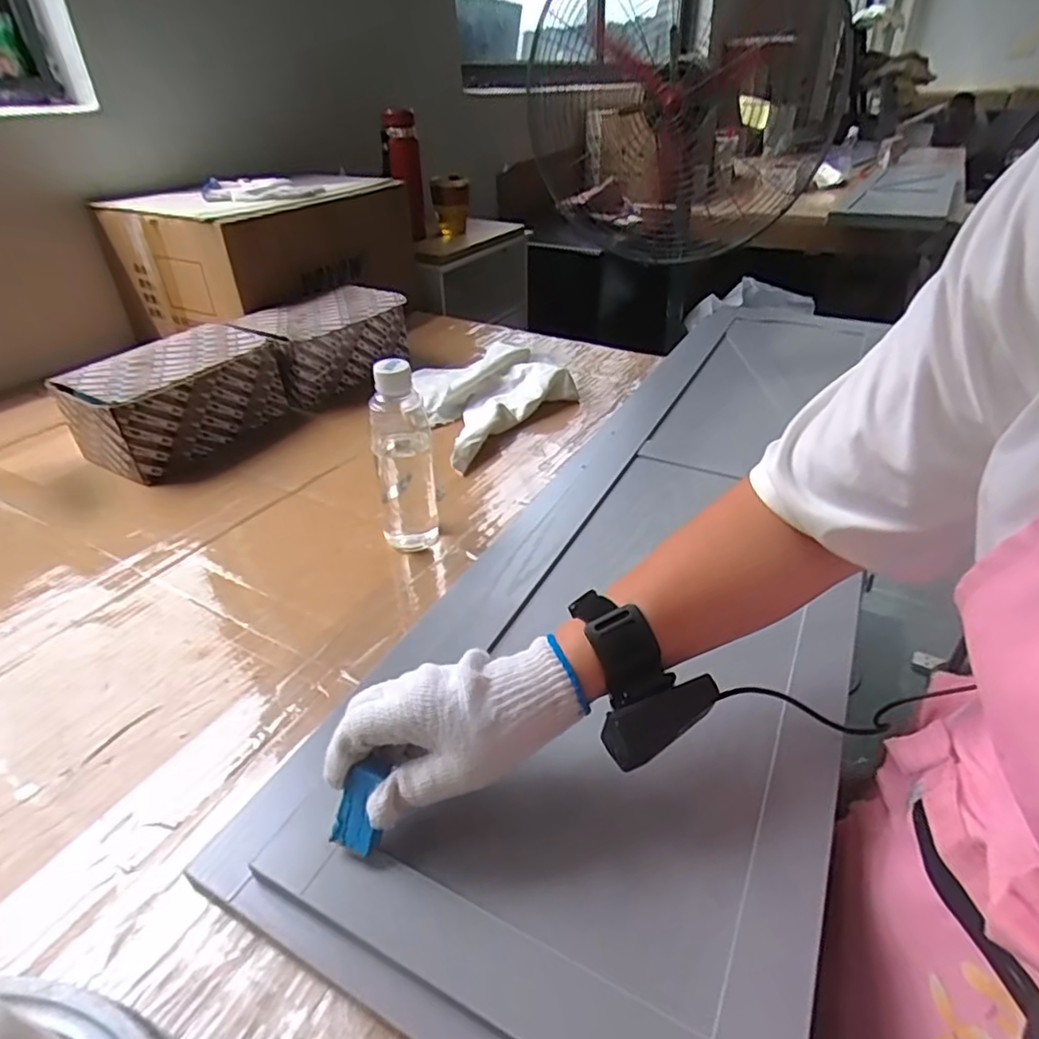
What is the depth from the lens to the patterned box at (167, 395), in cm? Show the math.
Edge pixels: (73, 438), (279, 364)
Actual size across the view: about 29.1 cm
Size in pixels = sqrt((279 - 73)^2 + (438 - 364)^2) = 219 px
Focal length: about 630 px
Depth = focal length * actual size / size in pixels = 630 * 29.1 / 219 = 83.7 cm
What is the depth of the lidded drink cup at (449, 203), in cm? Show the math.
Edge pixels: (448, 175), (453, 238)
Actual size across the view: about 14.4 cm
Size in pixels = sqrt((453 - 448)^2 + (238 - 175)^2) = 63 px
Depth = focal length * actual size / size in pixels = 630 * 14.4 / 63 = 144.0 cm
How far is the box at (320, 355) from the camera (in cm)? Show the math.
Edge pixels: (234, 323), (407, 356)
Actual size across the view: about 27.8 cm
Size in pixels = sqrt((407 - 234)^2 + (356 - 323)^2) = 176 px
Depth = focal length * actual size / size in pixels = 630 * 27.8 / 176 = 99.5 cm
